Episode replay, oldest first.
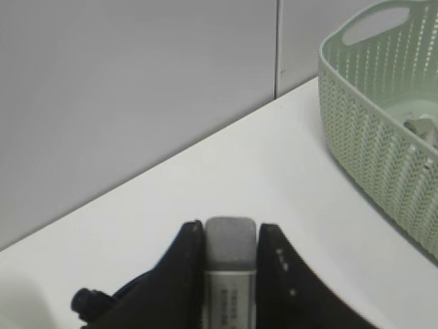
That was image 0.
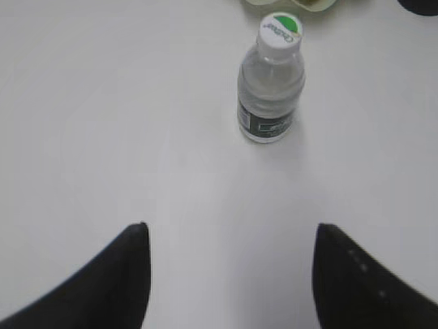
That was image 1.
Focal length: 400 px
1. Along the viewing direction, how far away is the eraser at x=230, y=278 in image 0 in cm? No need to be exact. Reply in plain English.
Its depth is about 11 centimetres.
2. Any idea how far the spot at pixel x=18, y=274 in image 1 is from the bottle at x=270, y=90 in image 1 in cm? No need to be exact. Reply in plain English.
Looks like 31 centimetres.
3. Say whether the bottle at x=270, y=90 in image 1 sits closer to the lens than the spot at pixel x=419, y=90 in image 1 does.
Yep
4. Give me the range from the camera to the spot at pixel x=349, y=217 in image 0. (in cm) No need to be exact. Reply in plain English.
29 centimetres.
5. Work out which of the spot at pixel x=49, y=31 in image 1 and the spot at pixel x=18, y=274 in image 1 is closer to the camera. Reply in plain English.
The spot at pixel x=18, y=274 in image 1 is in front.
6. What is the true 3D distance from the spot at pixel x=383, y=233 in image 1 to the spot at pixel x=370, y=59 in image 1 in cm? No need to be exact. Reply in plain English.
Approximately 19 centimetres.
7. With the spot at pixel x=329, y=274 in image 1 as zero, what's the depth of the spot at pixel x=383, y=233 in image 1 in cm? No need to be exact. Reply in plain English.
Just about 30 centimetres.
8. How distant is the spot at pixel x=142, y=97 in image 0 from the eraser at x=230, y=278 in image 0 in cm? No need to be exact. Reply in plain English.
It comes to 21 centimetres.
